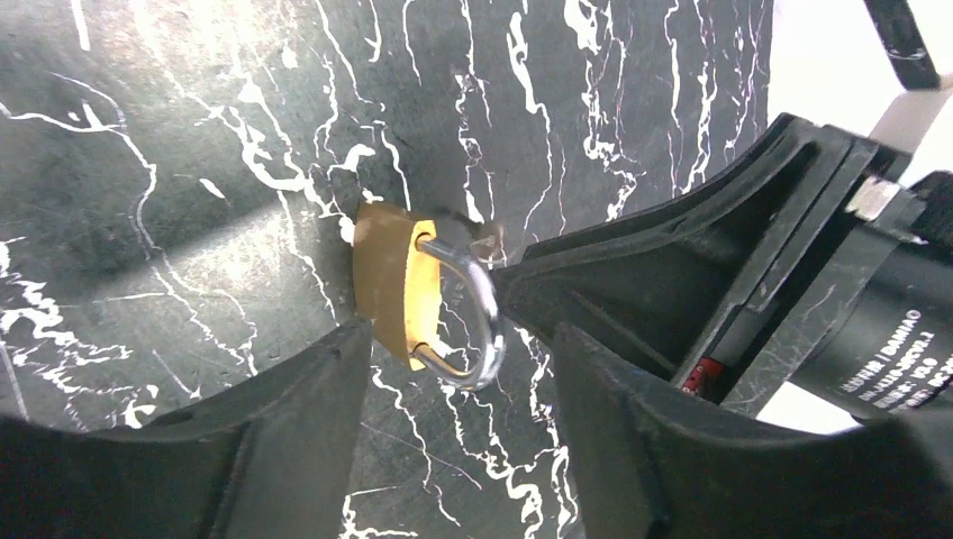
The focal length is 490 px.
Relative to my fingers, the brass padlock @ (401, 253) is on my left.
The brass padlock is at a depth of 20cm.
